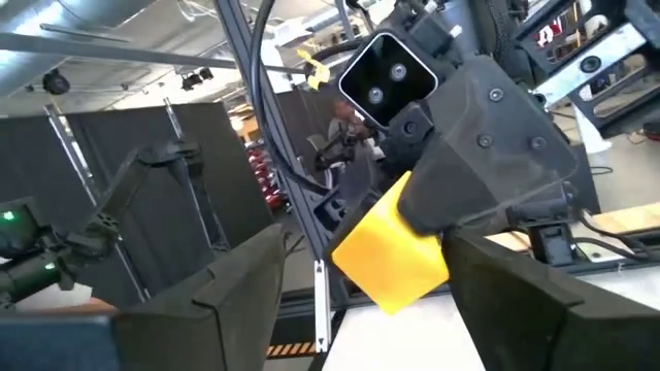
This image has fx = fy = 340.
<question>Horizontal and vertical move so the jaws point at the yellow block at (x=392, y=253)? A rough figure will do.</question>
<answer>0.01 m to the right and 0.00 m down</answer>
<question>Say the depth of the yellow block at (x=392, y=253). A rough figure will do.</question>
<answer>0.11 m</answer>
